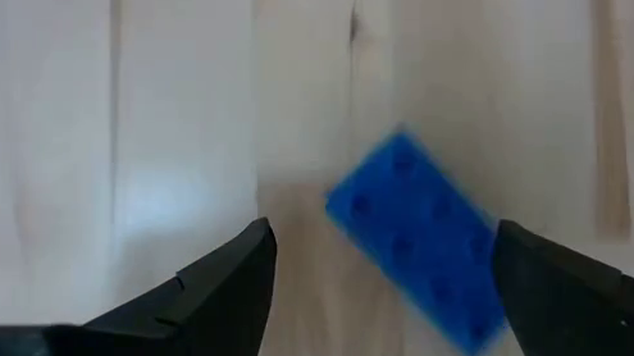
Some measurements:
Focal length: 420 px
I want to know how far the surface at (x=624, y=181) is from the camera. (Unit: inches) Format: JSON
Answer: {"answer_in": 5.6}
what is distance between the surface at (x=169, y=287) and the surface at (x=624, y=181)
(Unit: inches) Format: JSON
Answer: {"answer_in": 6.1}
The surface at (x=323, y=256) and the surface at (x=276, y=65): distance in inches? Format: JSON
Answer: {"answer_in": 2.5}
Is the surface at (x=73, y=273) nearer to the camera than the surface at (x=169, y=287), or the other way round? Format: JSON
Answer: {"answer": "surface at (x=169, y=287)"}
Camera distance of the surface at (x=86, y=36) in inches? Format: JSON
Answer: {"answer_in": 5.1}
